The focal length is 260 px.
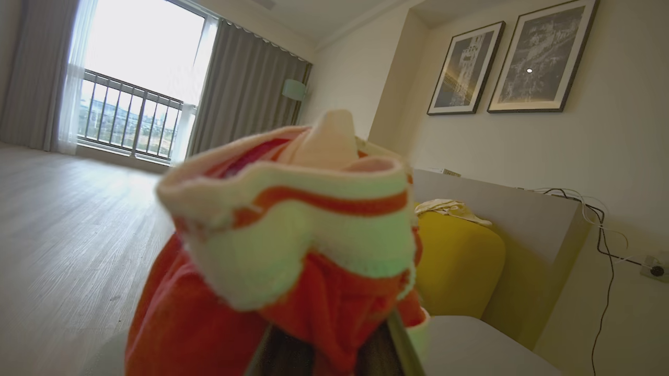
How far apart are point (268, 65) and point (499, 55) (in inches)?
102.64

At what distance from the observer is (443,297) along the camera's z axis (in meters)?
0.92

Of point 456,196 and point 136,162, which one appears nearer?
point 456,196

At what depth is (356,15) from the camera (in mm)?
2584

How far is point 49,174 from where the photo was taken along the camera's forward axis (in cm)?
188.4

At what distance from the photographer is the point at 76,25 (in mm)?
2312

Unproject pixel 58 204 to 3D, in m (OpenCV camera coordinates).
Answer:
(-1.646, 0.093, 1.485)

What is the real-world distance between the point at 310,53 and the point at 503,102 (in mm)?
2619

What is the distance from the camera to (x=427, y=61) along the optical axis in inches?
81.40

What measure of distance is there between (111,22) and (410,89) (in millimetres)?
3100

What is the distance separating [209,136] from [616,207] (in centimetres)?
347.0

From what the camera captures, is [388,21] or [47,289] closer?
[47,289]

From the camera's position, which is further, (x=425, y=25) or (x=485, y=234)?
(x=425, y=25)

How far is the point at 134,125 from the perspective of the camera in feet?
9.43

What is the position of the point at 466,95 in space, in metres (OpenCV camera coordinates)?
(0.876, -0.616, 1.701)

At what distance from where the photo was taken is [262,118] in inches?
133.24

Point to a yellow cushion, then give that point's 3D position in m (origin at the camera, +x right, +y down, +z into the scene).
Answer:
(459,261), at (0.447, 0.262, 0.925)

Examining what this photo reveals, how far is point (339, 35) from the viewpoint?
296.8 cm
